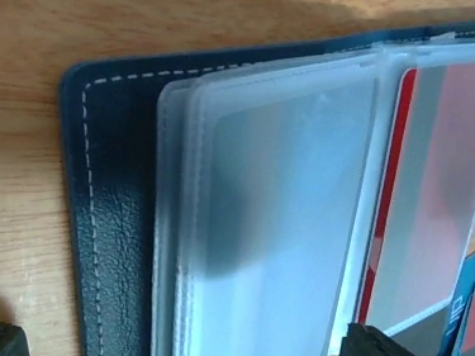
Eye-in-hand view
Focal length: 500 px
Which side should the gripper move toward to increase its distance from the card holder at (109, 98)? Right
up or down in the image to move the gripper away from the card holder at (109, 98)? Down
